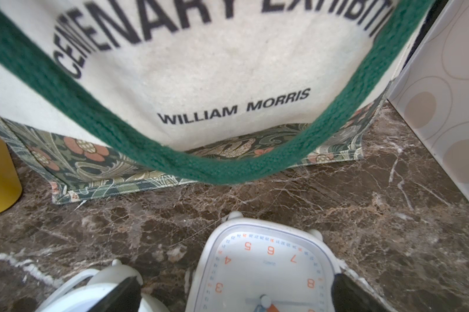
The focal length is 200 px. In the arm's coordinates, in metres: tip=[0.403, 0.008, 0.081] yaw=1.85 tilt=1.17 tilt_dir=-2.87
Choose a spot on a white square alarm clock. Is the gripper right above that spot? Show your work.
White square alarm clock: pixel (262, 282)
Spot straight below the gripper: (234, 299)
Gap right in the image: about 0.017 m
Gap up in the image: about 0.009 m
Image right, in the arm's axes = (cos(yaw), sin(yaw)) = (cos(1.85), sin(1.85)) = (-0.276, 0.961)
Image up, in the arm's axes = (-sin(yaw), cos(yaw)) = (-0.961, -0.276)
Move = gap right * image right + gap up * image up = 0.017 * (-0.276, 0.961) + 0.009 * (-0.961, -0.276) = (-0.013, 0.014) m
New position = tip + move = (0.403, 0.008) + (-0.013, 0.014) = (0.390, 0.022) m
Distance to move = sqrt((-0.013)^2 + 0.014^2) = 0.019 m
Lined up (within 0.02 m)? 0.019 < 0.02, so yes
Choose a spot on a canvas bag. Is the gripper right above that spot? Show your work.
Canvas bag: pixel (198, 75)
Spot straight below the gripper: (234, 299)
Gap right in the image: about -0.023 m
Gap up in the image: about 0.077 m
Image right, in the arm's axes = (cos(yaw), sin(yaw)) = (cos(1.85), sin(1.85)) = (-0.276, 0.961)
Image up, in the arm's axes = (-sin(yaw), cos(yaw)) = (-0.961, -0.276)
Move = gap right * image right + gap up * image up = -0.023 * (-0.276, 0.961) + 0.077 * (-0.961, -0.276) = (-0.068, -0.043) m
New position = tip + move = (0.403, 0.008) + (-0.068, -0.043) = (0.335, -0.035) m
Distance to move = sqrt((-0.068)^2 + (-0.043)^2) = 0.080 m
Lined up (within 0.02 m)? 0.080 >= 0.02, so no
